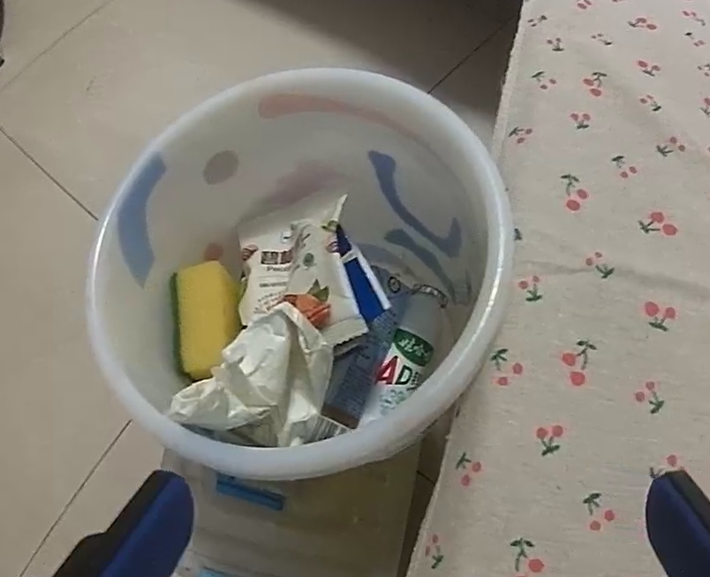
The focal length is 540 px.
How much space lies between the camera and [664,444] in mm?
173

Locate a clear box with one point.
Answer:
[282,538]

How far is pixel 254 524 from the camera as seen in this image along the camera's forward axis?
34.9 cm

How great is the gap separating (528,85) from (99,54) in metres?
0.721

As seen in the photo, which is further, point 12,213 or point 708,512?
point 12,213

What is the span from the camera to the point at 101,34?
0.741 metres

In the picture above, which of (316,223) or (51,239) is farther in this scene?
(51,239)

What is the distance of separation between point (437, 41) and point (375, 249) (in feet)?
1.543

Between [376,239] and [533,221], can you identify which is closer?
[533,221]

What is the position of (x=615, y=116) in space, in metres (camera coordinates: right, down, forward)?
(0.129, -0.090, 0.244)

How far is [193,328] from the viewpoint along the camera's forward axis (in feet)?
0.891

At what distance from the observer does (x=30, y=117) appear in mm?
674

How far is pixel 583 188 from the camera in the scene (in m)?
0.226

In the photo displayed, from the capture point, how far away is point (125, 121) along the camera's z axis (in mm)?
656

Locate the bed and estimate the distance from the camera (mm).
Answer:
[705,210], 214 mm

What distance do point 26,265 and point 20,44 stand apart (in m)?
0.480

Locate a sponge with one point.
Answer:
(205, 318)

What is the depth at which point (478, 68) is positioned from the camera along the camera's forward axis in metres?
0.685

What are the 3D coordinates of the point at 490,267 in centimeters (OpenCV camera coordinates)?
(5.0, -0.8, 19.9)

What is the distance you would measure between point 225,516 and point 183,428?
7.50 inches
